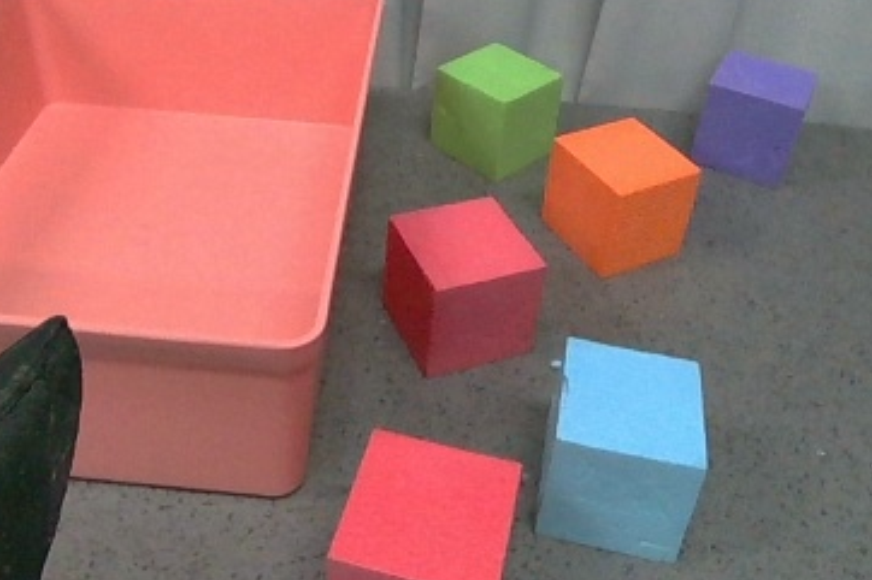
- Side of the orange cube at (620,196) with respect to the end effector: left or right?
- right
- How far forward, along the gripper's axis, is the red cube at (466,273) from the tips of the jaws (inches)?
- 11.7 in
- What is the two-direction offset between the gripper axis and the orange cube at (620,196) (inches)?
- 4.7 in to the right, 8.0 in down
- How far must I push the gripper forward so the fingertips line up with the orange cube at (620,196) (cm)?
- 37.3 cm
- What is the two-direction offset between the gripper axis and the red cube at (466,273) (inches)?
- 1.1 in to the right, 8.0 in down
